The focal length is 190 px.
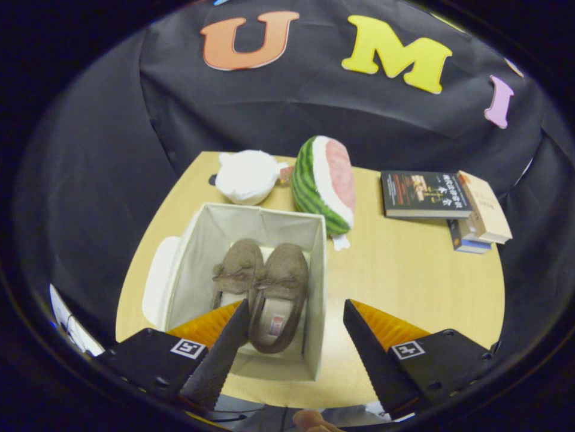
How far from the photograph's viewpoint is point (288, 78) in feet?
1.570

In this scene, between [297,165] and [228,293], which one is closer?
[228,293]

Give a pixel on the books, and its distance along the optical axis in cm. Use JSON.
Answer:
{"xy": [443, 201], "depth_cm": 39.9}

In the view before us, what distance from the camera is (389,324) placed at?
8.8 cm

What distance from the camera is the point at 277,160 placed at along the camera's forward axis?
2.074 ft

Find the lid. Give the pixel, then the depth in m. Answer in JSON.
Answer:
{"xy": [159, 279], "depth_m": 0.350}

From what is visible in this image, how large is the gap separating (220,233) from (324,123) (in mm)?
544

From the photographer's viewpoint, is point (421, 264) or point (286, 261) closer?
point (286, 261)

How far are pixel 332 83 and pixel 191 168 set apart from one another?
1.933ft

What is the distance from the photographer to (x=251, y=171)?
44.4 cm

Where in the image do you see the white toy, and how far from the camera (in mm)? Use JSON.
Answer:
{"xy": [246, 175], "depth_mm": 436}

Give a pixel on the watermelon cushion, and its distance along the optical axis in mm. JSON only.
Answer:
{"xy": [324, 183], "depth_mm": 380}

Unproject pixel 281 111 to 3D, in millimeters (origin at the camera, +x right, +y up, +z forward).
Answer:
(-29, 422, 587)

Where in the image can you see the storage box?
(318, 282)

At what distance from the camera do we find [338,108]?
1.779 ft

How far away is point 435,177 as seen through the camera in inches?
18.08

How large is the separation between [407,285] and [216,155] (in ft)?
2.581

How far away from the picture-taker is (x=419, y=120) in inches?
18.91

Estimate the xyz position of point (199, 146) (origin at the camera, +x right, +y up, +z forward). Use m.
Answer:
(-0.396, 0.350, 0.735)

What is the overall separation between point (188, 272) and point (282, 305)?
0.177 meters

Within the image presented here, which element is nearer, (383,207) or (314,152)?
(314,152)

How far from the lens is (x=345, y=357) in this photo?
0.260 m
